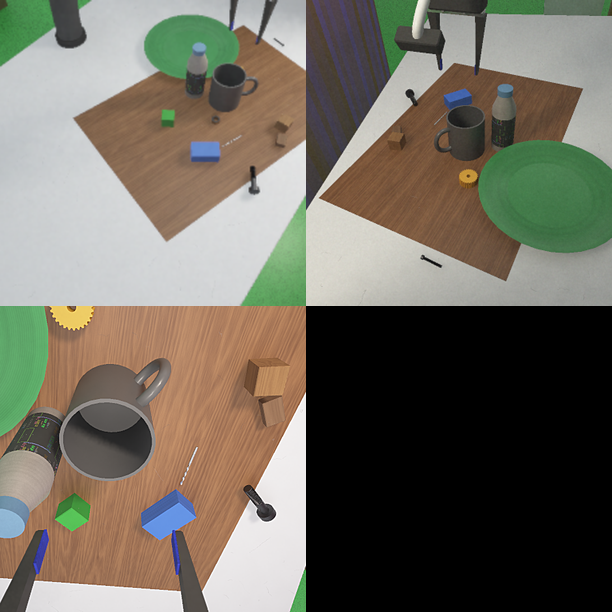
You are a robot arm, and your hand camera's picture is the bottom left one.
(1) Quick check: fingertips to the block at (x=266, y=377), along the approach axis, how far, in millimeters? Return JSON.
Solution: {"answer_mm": 170}
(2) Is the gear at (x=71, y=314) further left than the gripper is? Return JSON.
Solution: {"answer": true}
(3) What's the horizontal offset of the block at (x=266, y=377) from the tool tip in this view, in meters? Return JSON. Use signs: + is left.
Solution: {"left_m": -0.138}
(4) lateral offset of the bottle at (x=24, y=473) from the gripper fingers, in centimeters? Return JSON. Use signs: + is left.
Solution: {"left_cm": 7.3}
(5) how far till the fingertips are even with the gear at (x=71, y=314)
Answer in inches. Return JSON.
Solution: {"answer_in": 7.0}
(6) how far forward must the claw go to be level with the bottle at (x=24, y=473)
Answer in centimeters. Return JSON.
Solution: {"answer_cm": 8.1}
